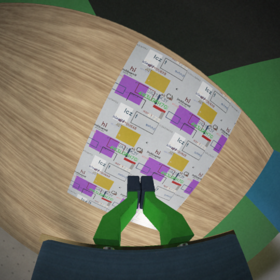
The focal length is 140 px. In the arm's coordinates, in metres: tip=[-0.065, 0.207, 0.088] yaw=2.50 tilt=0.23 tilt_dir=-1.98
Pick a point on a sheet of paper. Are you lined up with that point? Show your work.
Sheet of paper: pixel (153, 133)
Spot straight below the gripper: (137, 142)
Offset right in the picture ≈ 0.024 m
Offset up in the picture ≈ 0.015 m
Picture right, in the arm's axes = (cos(yaw), sin(yaw)) = (cos(2.50), sin(2.50)) = (-0.801, 0.598)
Picture up, in the arm's axes = (-sin(yaw), cos(yaw)) = (-0.598, -0.801)
Move = offset right · picture right + offset up · picture up = 0.024 · (-0.801, 0.598) + 0.015 · (-0.598, -0.801) = (-0.028, 0.002) m
Goal = tip + move = (-0.065, 0.207) + (-0.028, 0.002) = (-0.093, 0.209) m
Length of the move = √((-0.028)² + 0.002²) = 0.028 m
Lined up (within 0.02 m)? 0.028 ≥ 0.02, so no
